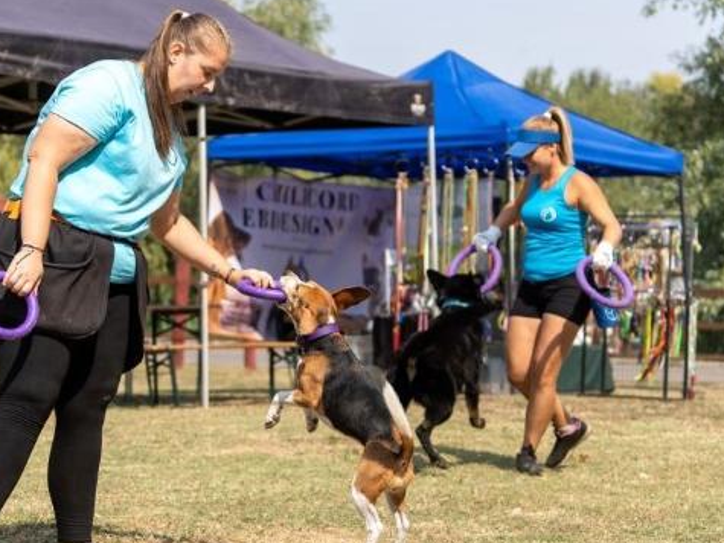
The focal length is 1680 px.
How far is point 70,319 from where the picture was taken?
5.12 metres

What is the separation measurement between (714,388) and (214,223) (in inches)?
216

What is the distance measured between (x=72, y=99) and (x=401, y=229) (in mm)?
10760

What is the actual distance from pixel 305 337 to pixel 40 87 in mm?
8174

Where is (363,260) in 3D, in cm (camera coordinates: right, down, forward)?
(2, -12, 1757)

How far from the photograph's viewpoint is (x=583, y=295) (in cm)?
895

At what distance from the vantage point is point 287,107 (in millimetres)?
12816

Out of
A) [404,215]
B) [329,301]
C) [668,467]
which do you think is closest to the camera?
[329,301]

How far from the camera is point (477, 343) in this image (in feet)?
32.4

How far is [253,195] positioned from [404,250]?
162 centimetres

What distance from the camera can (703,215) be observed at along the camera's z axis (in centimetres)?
2968

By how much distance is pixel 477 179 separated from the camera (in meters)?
15.4

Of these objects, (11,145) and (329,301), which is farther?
(11,145)

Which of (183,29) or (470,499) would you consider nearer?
(183,29)

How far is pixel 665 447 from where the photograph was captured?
1053 cm

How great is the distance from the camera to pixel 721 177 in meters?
29.6

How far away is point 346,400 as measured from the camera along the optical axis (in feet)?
19.7

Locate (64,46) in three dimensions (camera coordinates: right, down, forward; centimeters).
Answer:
(-204, -154, 1152)

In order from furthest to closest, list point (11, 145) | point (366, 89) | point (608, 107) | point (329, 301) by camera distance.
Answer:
point (608, 107) → point (11, 145) → point (366, 89) → point (329, 301)

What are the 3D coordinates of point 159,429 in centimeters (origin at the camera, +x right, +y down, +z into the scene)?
(-135, 105, 1119)

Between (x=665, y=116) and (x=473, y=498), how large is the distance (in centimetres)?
2657

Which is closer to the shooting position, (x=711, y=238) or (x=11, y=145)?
(x=711, y=238)

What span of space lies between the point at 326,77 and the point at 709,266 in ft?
58.5
